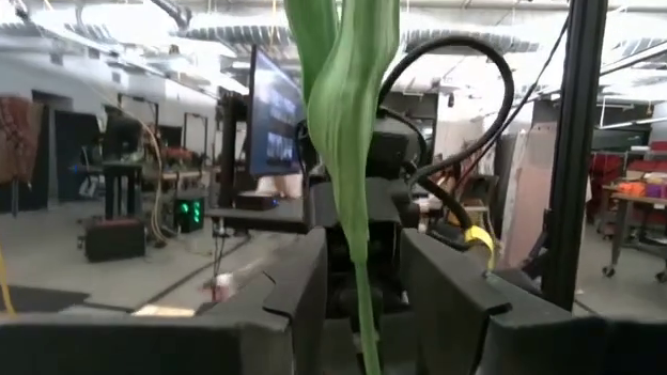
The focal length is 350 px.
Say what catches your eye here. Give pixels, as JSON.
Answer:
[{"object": "broad leaf", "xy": [347, 112]}]

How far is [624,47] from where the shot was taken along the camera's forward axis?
12.131 ft

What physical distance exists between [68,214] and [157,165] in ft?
6.61

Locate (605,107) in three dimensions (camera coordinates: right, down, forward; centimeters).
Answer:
(392.7, -115.8, 494.6)

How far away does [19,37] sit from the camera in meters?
4.34

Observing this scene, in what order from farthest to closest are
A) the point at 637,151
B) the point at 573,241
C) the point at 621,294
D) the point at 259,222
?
the point at 637,151, the point at 621,294, the point at 259,222, the point at 573,241

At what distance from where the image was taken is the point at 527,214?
11.599 ft

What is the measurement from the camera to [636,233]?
4635mm

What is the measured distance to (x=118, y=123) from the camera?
3.78 m

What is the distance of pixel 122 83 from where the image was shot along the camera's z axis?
491.4 cm

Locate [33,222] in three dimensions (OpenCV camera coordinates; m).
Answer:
(-3.992, 0.469, 4.559)

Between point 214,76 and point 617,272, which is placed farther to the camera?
point 214,76

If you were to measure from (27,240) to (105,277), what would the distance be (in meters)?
1.60

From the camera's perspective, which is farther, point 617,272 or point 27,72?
point 27,72

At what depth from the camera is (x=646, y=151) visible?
4813mm

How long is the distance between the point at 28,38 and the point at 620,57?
707.4 cm

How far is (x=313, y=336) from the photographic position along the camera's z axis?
0.08 metres

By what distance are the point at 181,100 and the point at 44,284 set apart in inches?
127.72
